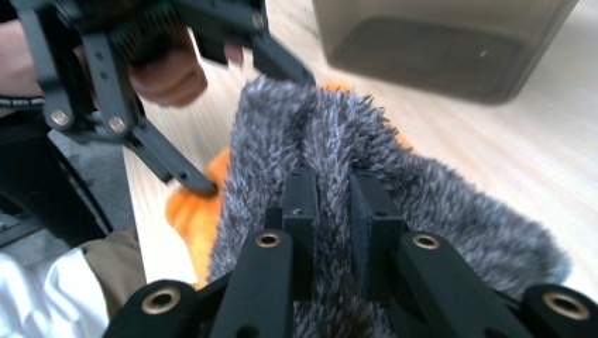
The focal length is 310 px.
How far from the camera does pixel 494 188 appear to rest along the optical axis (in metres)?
0.224

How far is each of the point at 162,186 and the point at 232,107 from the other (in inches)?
4.36

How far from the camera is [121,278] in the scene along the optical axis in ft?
1.044

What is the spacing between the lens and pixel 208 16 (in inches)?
5.89

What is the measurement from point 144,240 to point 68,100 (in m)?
0.146

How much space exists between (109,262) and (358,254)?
1.124 feet

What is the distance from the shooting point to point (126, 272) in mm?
322

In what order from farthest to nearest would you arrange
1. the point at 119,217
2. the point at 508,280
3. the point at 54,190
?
1. the point at 119,217
2. the point at 54,190
3. the point at 508,280

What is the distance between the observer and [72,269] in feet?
1.047

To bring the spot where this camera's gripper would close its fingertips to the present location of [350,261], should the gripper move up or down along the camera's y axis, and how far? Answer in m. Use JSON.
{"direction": "down", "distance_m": 0.019}

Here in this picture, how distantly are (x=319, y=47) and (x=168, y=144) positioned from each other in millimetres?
295

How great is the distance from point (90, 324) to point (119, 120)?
0.250m

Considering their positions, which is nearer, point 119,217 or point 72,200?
point 72,200

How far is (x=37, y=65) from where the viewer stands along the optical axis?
0.418 ft

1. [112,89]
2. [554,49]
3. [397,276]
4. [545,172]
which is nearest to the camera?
[397,276]

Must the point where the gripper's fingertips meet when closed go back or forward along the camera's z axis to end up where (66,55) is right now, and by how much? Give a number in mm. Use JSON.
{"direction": "forward", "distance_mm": 25}

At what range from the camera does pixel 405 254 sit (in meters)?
0.063

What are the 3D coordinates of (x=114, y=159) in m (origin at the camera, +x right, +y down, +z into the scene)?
(-0.803, -0.041, 1.334)

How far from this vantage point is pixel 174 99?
7.99 inches

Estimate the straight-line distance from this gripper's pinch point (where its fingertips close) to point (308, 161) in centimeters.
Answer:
2.9

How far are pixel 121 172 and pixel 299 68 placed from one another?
135.3 centimetres

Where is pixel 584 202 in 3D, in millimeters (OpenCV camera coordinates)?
(194, 22, 207)

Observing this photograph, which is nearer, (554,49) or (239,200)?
(239,200)

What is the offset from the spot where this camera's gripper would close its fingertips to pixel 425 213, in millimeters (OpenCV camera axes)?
(32, 8, -15)

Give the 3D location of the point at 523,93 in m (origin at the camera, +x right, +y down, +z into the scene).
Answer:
(0.205, -0.069, 0.277)

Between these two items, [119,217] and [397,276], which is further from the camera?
[119,217]

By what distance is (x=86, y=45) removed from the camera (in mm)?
134
